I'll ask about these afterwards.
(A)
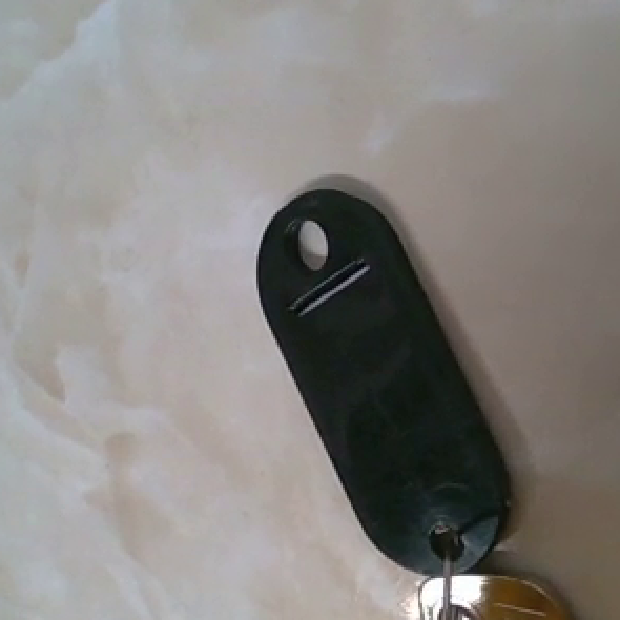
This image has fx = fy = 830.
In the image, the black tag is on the right.
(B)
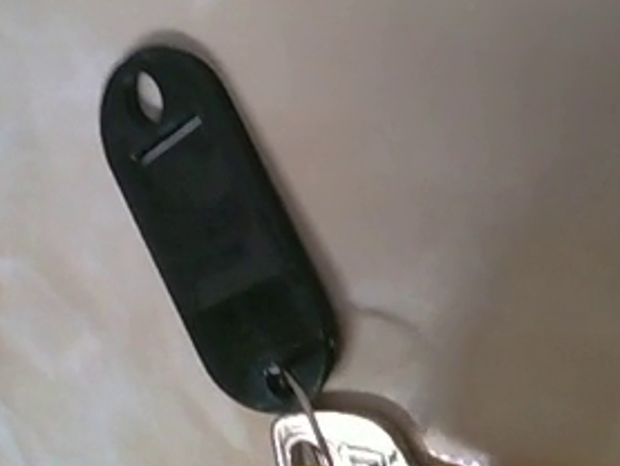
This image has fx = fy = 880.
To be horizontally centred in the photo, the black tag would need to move right.
